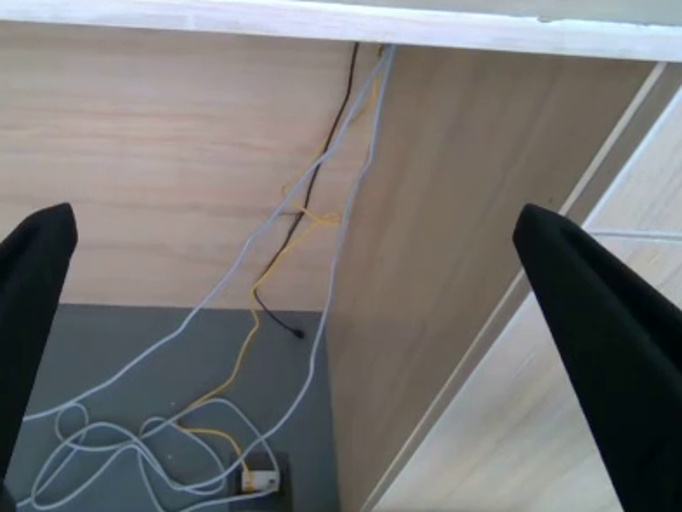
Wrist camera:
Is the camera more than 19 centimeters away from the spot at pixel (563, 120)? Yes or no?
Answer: Yes
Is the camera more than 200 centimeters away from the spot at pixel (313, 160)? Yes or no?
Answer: No
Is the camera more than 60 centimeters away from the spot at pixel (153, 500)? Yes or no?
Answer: Yes
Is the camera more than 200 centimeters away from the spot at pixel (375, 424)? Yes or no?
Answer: No
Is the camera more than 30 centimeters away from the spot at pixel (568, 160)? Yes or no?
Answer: Yes
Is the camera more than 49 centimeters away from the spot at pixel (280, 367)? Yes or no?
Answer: Yes
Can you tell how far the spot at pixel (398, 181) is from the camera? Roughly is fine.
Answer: Approx. 81 centimeters
